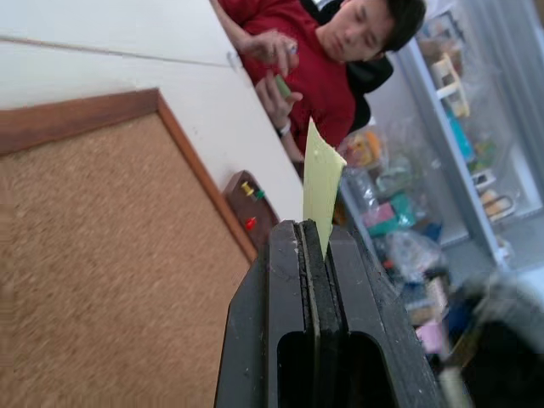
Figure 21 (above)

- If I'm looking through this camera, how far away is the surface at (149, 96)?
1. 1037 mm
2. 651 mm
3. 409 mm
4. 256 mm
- 4. 256 mm
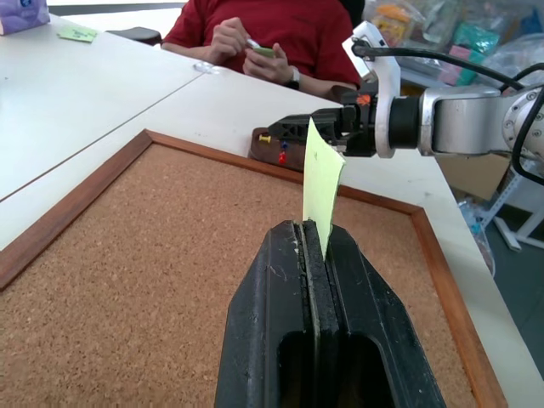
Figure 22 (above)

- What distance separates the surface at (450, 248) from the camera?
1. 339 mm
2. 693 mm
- 1. 339 mm
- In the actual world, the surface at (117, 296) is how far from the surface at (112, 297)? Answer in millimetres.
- 3 mm.
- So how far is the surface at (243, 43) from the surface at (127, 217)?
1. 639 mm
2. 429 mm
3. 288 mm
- 1. 639 mm
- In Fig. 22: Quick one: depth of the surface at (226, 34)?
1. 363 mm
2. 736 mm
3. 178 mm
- 2. 736 mm
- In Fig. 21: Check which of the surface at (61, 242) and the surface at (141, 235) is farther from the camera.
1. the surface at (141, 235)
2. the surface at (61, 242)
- 1. the surface at (141, 235)
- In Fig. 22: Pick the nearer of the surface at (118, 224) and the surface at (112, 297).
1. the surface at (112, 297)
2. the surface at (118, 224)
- 1. the surface at (112, 297)
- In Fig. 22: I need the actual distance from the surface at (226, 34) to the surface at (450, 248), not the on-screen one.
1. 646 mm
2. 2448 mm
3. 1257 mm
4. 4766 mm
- 1. 646 mm
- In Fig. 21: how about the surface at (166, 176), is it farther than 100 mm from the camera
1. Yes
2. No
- 1. Yes
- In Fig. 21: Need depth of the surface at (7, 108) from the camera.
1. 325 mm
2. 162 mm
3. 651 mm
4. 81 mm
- 2. 162 mm
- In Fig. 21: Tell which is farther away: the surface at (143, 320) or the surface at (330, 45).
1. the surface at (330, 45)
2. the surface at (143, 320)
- 1. the surface at (330, 45)
